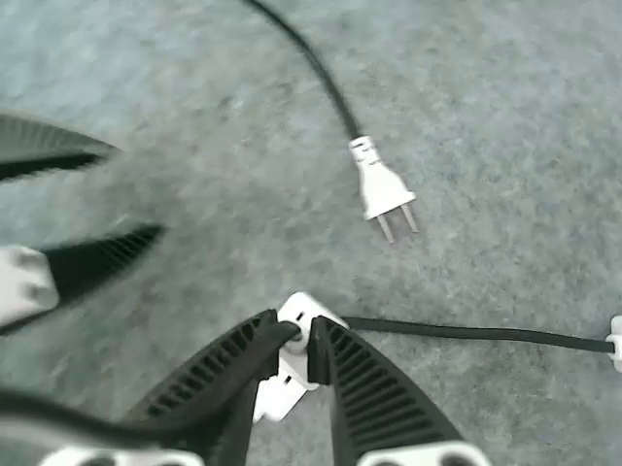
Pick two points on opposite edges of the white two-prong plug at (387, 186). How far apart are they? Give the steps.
True size ~ 2.0 cm
Edges: (361, 193), (403, 183)
Size in the image = sqrt((403 - 361)**2 + (193 - 183)**2) = 43 px
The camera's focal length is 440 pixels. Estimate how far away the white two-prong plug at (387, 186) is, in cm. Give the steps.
Distance from the camera = focal length * true size / size in the image = 440 * 2.0 / 43 = 20.5 cm
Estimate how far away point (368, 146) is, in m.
0.213
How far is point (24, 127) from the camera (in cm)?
15.0
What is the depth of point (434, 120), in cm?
22.1
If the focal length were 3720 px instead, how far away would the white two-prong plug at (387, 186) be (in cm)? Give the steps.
Distance from the camera = focal length * true size / size in the image = 3720 * 2.0 / 43 = 173.0 cm
